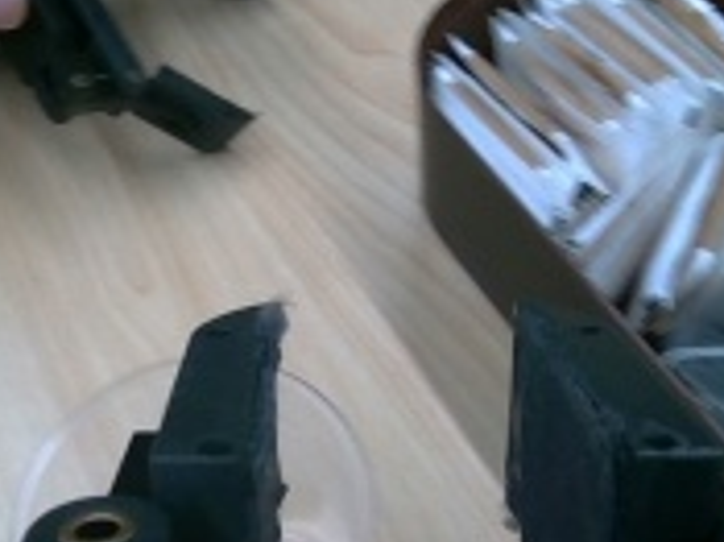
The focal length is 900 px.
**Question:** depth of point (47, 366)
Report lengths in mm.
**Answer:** roughly 296 mm

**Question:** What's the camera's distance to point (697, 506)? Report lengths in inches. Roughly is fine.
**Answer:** roughly 3 in

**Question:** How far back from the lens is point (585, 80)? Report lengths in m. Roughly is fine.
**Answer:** roughly 0.28 m

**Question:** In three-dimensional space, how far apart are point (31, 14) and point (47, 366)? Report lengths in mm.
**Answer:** roughly 116 mm

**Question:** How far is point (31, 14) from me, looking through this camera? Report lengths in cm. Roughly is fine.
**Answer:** roughly 29 cm

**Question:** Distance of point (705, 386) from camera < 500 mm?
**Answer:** yes

